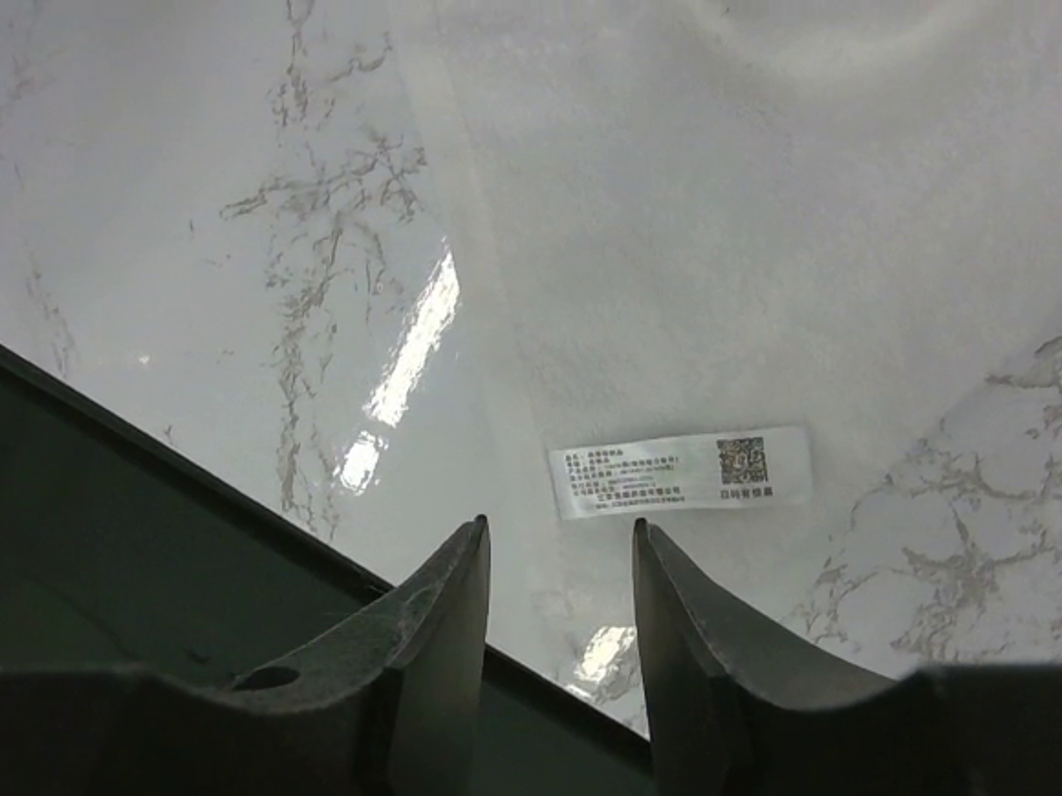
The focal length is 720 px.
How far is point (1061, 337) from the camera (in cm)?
22.5
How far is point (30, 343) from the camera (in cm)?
27.6
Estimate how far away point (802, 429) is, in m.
0.242
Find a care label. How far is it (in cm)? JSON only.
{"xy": [751, 467], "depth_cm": 24.6}
